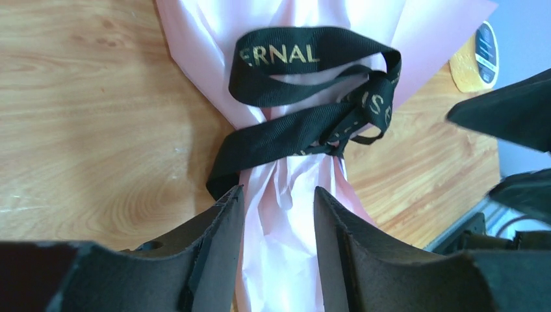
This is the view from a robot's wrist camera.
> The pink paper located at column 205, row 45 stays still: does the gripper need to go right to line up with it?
Nope.
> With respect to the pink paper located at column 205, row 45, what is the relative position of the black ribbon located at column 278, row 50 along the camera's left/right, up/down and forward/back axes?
Right 0.040 m / down 0.006 m / back 0.007 m.
